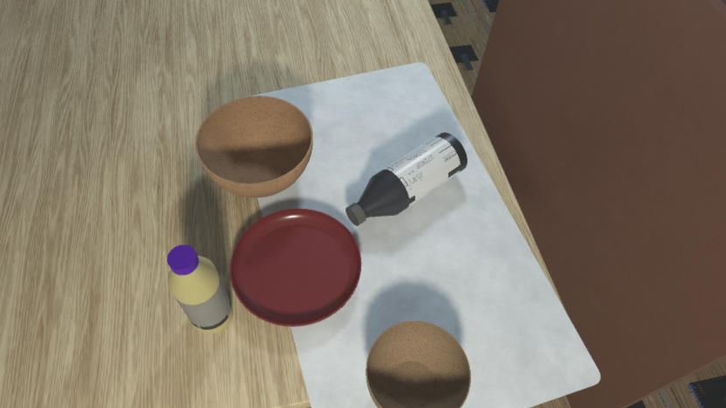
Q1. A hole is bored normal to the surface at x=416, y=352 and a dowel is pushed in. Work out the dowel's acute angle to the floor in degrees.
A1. About 49 degrees

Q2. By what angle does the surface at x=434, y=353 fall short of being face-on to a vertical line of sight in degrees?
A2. About 48 degrees

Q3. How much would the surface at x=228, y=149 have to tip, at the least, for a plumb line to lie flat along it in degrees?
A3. About 37 degrees

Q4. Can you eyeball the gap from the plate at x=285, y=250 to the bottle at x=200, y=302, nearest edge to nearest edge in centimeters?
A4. About 1 cm

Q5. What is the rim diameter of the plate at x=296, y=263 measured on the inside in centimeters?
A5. About 17 cm

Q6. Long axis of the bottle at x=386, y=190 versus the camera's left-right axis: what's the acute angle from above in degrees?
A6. About 39 degrees

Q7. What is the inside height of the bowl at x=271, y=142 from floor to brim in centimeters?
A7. About 8 cm

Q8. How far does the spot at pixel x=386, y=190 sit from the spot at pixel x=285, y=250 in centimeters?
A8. About 16 cm

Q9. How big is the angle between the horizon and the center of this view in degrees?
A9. About 56 degrees

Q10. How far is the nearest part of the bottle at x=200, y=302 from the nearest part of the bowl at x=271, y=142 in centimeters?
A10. About 12 cm

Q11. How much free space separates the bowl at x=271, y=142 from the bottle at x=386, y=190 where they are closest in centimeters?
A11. About 8 cm

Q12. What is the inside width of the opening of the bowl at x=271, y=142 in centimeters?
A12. About 16 cm

